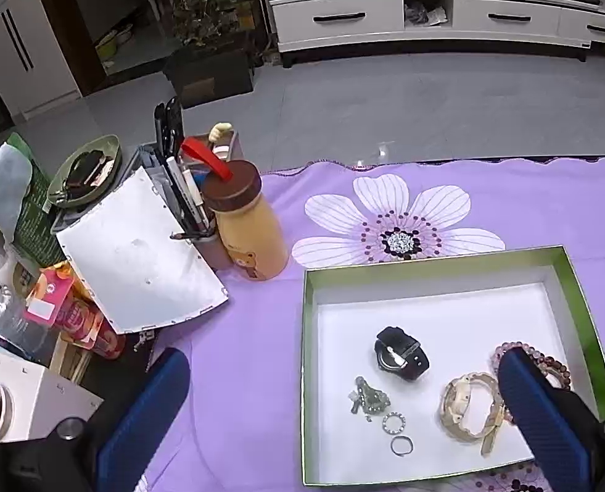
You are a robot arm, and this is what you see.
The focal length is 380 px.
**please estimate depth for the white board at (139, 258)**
42.9 cm.

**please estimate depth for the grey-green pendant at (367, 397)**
34.5 cm.

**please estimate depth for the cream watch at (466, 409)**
32.1 cm.

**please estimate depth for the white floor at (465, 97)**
138.9 cm.

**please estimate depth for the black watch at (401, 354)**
31.0 cm.

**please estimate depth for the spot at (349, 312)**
41.2 cm.

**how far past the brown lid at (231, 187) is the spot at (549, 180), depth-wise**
10.8 cm.

